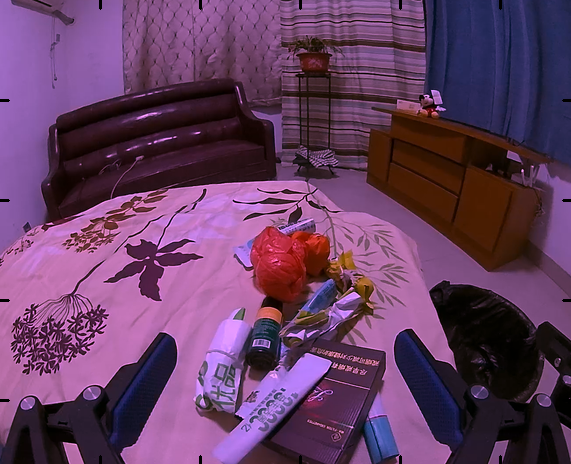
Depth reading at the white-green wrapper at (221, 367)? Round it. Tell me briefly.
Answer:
Estimated at 16 centimetres.
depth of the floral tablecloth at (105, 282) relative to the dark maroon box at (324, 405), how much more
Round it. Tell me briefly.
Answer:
14 centimetres, approximately.
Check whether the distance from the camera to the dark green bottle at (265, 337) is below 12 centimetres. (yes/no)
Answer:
no
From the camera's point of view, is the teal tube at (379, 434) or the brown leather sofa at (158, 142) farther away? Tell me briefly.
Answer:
The brown leather sofa is further.
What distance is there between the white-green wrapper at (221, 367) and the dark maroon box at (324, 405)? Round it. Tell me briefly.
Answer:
~7 centimetres
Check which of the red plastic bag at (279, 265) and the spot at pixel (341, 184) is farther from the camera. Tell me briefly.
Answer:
The farther one is the spot at pixel (341, 184).
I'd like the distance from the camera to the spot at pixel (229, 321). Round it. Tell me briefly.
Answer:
About 20 centimetres from the camera.
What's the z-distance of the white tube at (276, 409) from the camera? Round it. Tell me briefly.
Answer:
About 13 centimetres.
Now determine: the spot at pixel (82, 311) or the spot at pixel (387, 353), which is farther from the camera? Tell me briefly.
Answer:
Probably the spot at pixel (82, 311).
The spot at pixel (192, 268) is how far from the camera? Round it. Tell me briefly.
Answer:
Maybe 30 centimetres.
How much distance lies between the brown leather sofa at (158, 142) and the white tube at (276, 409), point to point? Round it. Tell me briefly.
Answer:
I get 236 centimetres.
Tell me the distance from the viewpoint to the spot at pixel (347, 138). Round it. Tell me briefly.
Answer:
I'd say 240 centimetres.
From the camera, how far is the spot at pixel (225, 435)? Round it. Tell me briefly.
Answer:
Its depth is about 14 centimetres.
